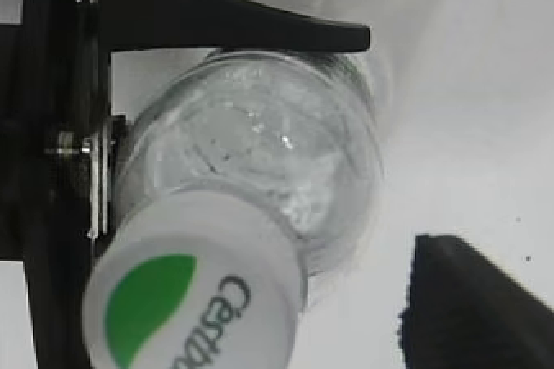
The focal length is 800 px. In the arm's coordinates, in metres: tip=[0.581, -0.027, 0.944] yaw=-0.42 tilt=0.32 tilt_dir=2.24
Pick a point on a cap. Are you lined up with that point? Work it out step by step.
Cap: at (194, 325)
Where the gripper would land: (202, 299)
Error right in the picture ≈ 0.002 m
Error up in the picture ≈ 0.001 m
Picture right, in the arm's axes = (cos(yaw), sin(yaw)) = (cos(-0.42), sin(-0.42)) = (0.913, -0.408)
Picture up, in the arm's axes = (-sin(yaw), cos(yaw)) = (0.408, 0.913)
Move = error right × picture right + error up × picture up = 0.002 × (0.913, -0.408) + 0.001 × (0.408, 0.913) = (0.002, 0.000) m
Goal = tip + move = (0.581, -0.027) + (0.002, 0.000) = (0.583, -0.027) m
Length of the move = √(0.002² + 0.000²) = 0.002 m
Lined up (within 0.02 m)? 0.002 < 0.02, so yes
